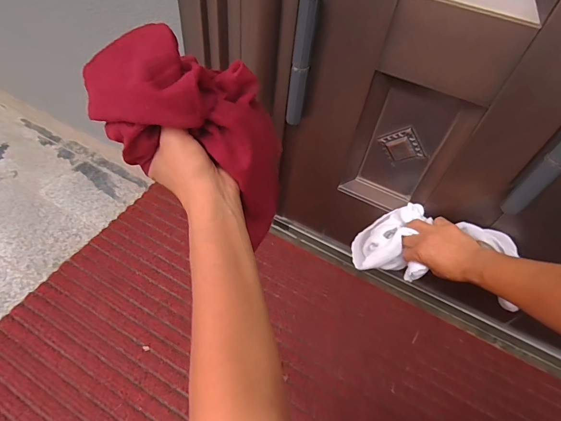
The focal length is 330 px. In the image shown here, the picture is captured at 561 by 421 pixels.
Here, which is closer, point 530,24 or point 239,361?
point 239,361

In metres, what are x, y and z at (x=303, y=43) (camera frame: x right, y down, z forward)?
(0.032, -0.234, 0.469)

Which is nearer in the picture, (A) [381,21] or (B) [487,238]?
(A) [381,21]

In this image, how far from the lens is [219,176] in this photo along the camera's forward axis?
0.30 m

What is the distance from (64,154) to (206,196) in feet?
2.72

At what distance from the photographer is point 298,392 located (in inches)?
23.31

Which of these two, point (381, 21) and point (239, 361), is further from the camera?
point (381, 21)

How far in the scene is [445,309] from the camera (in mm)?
717

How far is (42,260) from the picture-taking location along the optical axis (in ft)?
2.34

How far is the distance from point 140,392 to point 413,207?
0.57m

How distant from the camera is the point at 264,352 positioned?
0.27 metres

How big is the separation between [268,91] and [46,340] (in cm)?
59.8

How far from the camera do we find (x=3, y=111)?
1.01 m

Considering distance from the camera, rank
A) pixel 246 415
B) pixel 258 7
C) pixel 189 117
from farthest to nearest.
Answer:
1. pixel 258 7
2. pixel 189 117
3. pixel 246 415

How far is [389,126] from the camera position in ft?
1.79

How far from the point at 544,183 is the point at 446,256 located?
0.15m

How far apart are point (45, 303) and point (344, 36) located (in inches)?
28.26

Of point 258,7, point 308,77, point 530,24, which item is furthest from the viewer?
point 308,77

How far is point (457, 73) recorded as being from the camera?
1.374 feet

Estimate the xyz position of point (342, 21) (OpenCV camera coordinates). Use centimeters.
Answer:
(8.2, -25.2, 44.4)

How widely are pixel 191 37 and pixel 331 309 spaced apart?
22.24 inches

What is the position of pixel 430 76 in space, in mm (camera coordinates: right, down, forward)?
(196, -175, 436)

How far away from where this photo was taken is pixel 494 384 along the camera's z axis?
0.64 metres
